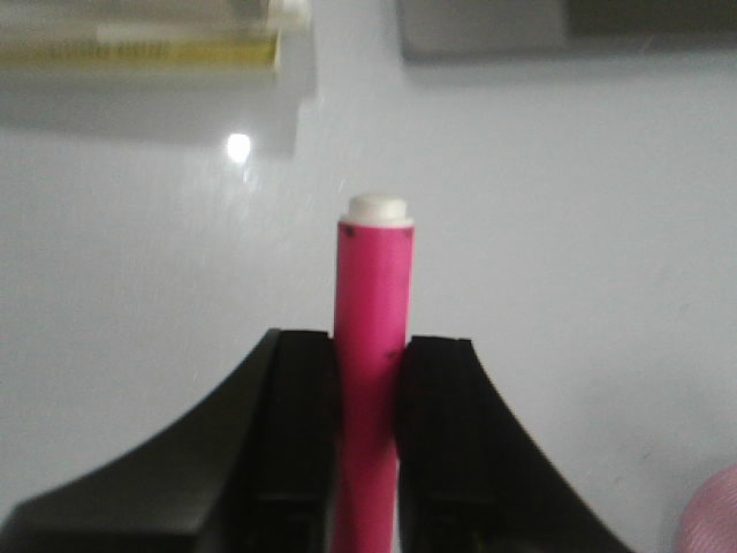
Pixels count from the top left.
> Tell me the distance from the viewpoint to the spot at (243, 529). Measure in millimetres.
75 millimetres
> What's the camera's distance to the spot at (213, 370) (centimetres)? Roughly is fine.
26 centimetres
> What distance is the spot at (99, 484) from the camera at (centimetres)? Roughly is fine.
7 centimetres
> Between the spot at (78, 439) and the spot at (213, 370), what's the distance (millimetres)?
61 millimetres
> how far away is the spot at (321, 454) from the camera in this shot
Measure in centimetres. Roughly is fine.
8 centimetres
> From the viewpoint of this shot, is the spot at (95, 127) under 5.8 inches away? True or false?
False
